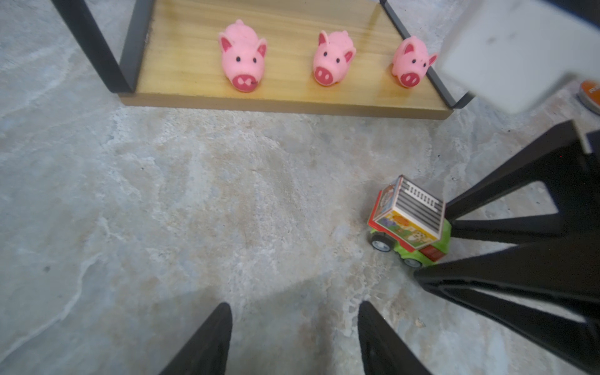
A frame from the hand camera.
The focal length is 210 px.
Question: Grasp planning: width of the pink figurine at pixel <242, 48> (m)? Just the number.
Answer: 0.031

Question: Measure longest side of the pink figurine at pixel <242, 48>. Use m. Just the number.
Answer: 0.052

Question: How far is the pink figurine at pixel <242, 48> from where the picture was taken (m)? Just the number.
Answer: 0.143

